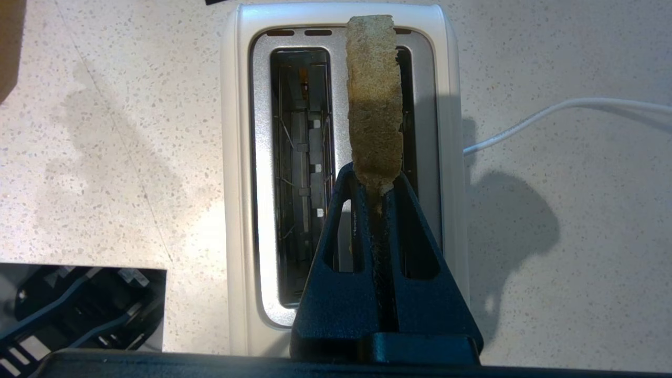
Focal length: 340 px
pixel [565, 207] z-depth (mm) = 357
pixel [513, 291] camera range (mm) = 351
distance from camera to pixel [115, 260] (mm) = 324
